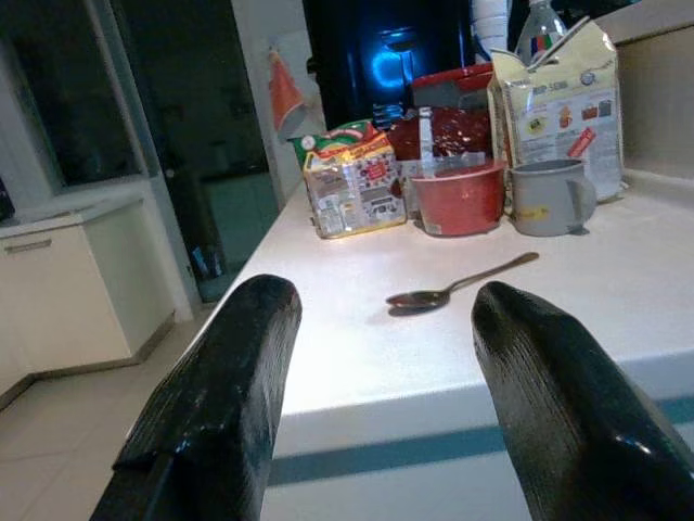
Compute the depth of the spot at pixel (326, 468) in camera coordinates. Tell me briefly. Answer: Estimated at 31.9 cm.
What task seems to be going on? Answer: Picking up a spoon
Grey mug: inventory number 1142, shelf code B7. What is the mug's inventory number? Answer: It's 1142
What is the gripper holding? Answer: Nothing
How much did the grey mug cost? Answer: Can't tell from the photo
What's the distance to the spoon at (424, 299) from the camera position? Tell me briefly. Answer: Around 40.9 cm.
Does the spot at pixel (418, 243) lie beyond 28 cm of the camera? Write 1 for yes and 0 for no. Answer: 1
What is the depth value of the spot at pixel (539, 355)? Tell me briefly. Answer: The spot at pixel (539, 355) sits about 7.1 cm away.
